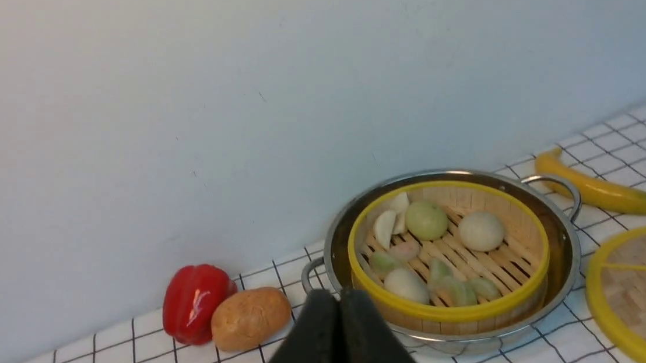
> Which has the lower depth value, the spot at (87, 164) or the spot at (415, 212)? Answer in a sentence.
Looking at the spot at (87, 164) and the spot at (415, 212), what sits nearer the lens is the spot at (87, 164).
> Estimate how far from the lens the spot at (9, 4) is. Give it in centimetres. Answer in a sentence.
The camera is separated from the spot at (9, 4) by 45.9 cm.
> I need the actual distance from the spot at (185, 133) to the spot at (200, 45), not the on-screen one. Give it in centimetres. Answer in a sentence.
Between the spot at (185, 133) and the spot at (200, 45), the distance is 9.8 cm.
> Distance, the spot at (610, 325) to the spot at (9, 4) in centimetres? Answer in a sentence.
The spot at (9, 4) lies at a distance from the spot at (610, 325) of about 64.5 cm.
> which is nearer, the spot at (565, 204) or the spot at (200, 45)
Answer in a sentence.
Out of the spot at (565, 204) and the spot at (200, 45), closest to the camera is the spot at (200, 45).
